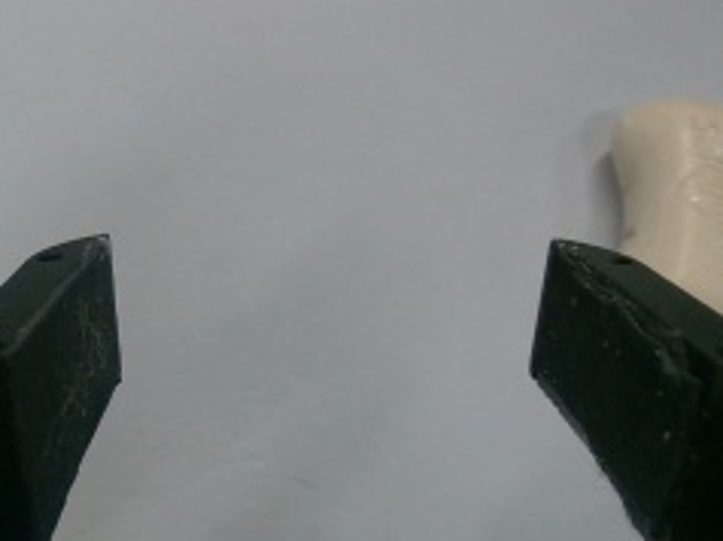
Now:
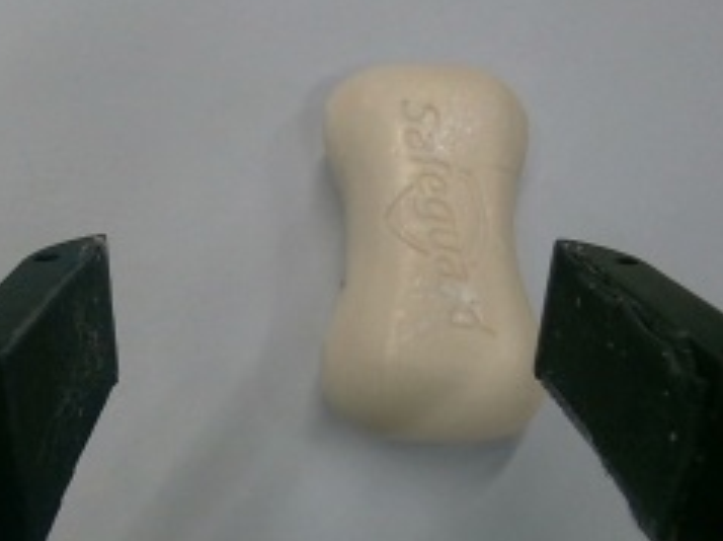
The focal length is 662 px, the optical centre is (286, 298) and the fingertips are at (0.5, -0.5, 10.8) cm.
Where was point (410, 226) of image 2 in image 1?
[696, 198]
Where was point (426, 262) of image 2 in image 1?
[709, 223]
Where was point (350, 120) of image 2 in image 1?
[646, 124]
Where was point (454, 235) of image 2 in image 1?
out of view
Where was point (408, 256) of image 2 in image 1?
[694, 217]
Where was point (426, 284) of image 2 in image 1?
[709, 236]
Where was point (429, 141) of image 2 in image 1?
[711, 146]
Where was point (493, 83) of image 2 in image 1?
out of view
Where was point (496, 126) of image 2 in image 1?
out of view
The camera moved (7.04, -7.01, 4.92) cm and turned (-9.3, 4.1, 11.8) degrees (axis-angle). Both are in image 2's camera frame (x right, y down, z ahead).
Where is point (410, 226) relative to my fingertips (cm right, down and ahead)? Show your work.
In image 1: (696, 198)
Lens distortion: small
Without the rotation = (696, 198) rotated by (9.3, -4.1, -11.8) degrees = (611, 12)
Parallax in y = 12 - 226 = -214 px
Pixels from centre = 12 - 298 = -286 px
Depth = (focal length * move down - pixels from centre * move ahead) / parallax = (662 * (-7.01) - (-286) * 4.92) / (-214) = (-4640.62 - (-1407.12)) / (-214) = -3233.5 / (-214) = 15.1 cm
Right of the camera = (x - centre x) * depth / focal length = (410 - 286) * 15.1 / 662 = 2.8 cm
Down from the camera = (y - centre y) * depth / focal length = (226 - 298) * 15.1 / 662 = -1.6 cm
Offset = (right, down, depth) - fingertips = (2.8, -1.6, 15.1) - (0.5, -0.5, 10.8) = (2.3, -1.1, 4.3) cm
Would closing now pinch that exact spot? no
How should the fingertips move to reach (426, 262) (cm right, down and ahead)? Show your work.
In image 1: (709, 223)
Lens distortion: small
Without the rotation = (709, 223) rotated by (9.3, -4.1, -11.8) degrees = (626, 36)
Parallax in y = 36 - 262 = -226 px
Pixels from centre = 36 - 298 = -262 px
Depth = (focal length * move down - pixels from centre * move ahead) / parallax = (662 * (-7.01) - (-262) * 4.92) / (-226) = (-4640.62 - (-1289.04)) / (-226) = -3351.58 / (-226) = 14.8 cm
Right of the camera = (x - centre x) * depth / focal length = (426 - 286) * 14.8 / 662 = 3.1 cm
Down from the camera = (y - centre y) * depth / focal length = (262 - 298) * 14.8 / 662 = -0.8 cm
Offset = (right, down, depth) - fingertips = (3.1, -0.8, 14.8) - (0.5, -0.5, 10.8) = (2.6, -0.3, 4.0) cm
Would closing now pinch that exact spot? no
